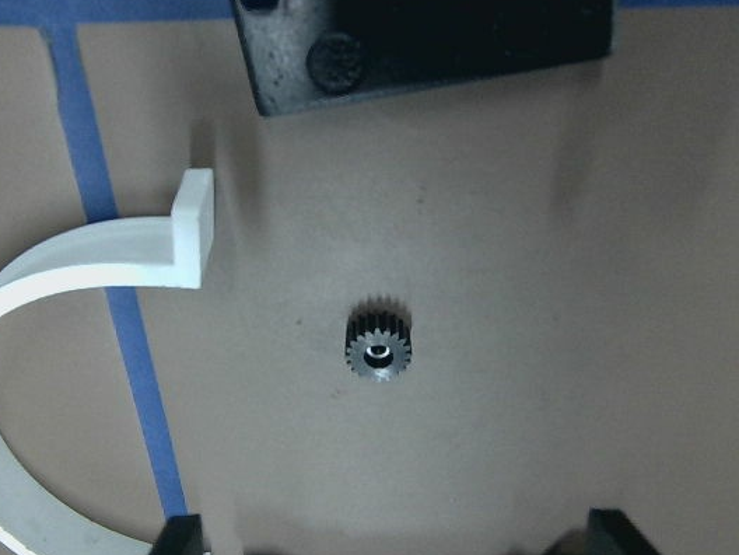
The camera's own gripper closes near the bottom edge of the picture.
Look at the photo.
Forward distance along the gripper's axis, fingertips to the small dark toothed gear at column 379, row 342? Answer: around 0.05 m
